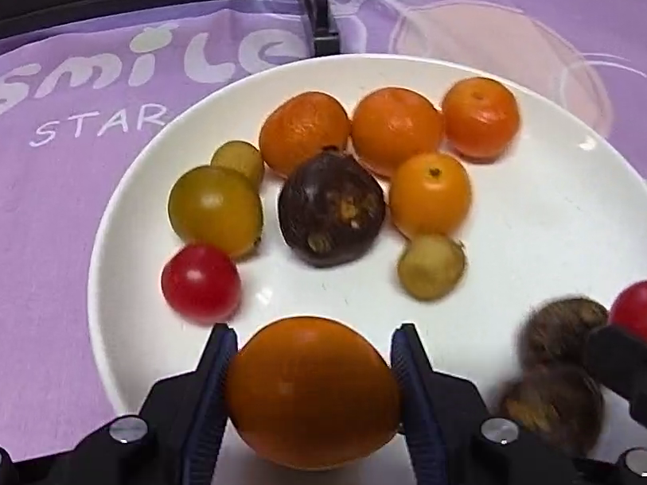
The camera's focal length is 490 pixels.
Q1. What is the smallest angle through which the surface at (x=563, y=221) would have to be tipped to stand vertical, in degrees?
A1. 85

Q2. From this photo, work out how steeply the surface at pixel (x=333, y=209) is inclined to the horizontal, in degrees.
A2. 36

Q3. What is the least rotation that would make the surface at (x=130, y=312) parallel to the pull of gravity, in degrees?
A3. 38

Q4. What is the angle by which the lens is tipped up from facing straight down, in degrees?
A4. 34

